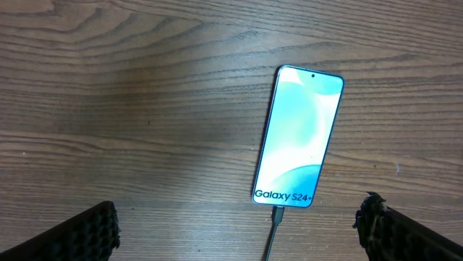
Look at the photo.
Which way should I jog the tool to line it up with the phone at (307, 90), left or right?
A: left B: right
B
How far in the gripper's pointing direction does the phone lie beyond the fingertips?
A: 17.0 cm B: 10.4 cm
A
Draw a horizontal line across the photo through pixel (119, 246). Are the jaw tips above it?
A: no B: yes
B
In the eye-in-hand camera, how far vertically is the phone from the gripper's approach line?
0.2 cm up.
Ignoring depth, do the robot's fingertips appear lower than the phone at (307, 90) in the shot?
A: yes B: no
A
